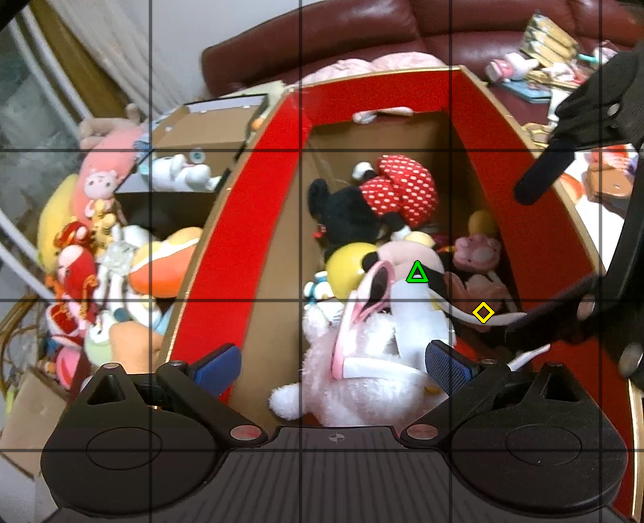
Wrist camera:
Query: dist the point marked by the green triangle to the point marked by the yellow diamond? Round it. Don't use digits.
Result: eight centimetres
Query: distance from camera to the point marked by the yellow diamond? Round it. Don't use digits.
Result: twenty-six centimetres
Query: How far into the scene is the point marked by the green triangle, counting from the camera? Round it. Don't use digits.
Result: twenty-eight centimetres
